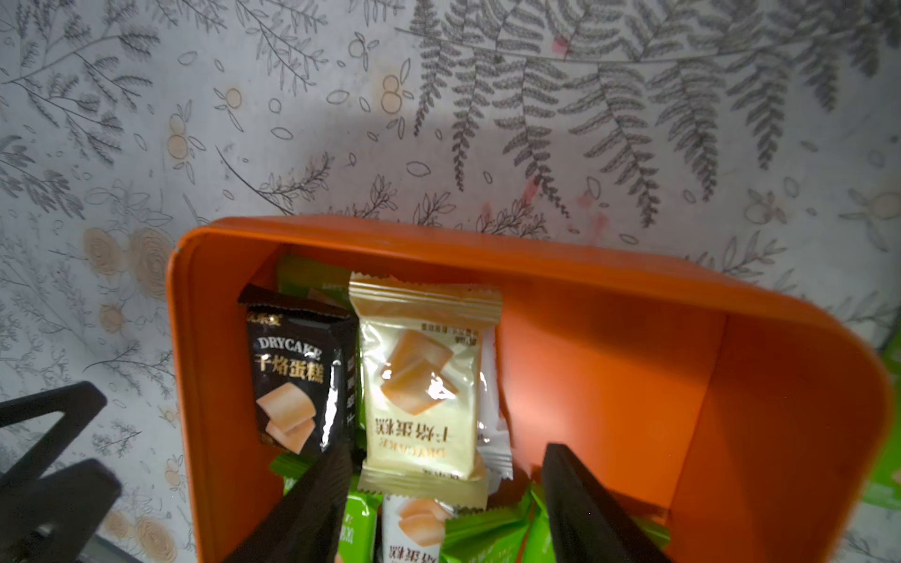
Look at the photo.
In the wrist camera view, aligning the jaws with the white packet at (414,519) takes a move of 0.015m left and 0.067m down.
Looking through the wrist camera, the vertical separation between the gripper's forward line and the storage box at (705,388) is 0.001m up.
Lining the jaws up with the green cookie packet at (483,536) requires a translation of 0.014m right and 0.053m down.
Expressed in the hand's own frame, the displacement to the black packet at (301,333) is 0.057m left, 0.017m up and 0.038m forward.
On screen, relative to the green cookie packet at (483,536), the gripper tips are higher.
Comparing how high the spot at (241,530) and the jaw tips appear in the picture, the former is lower.
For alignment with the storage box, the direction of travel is right.
